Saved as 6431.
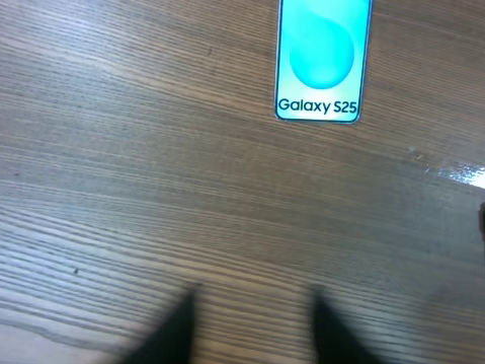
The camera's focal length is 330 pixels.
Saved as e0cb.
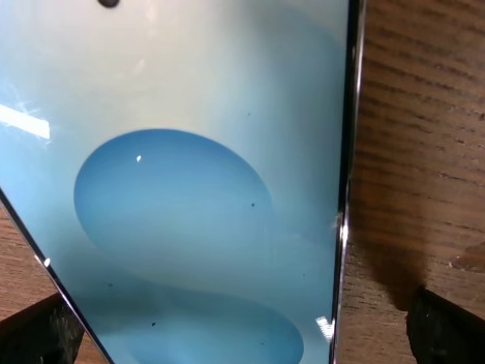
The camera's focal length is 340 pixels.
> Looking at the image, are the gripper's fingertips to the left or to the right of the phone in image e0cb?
right
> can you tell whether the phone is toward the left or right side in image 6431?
right
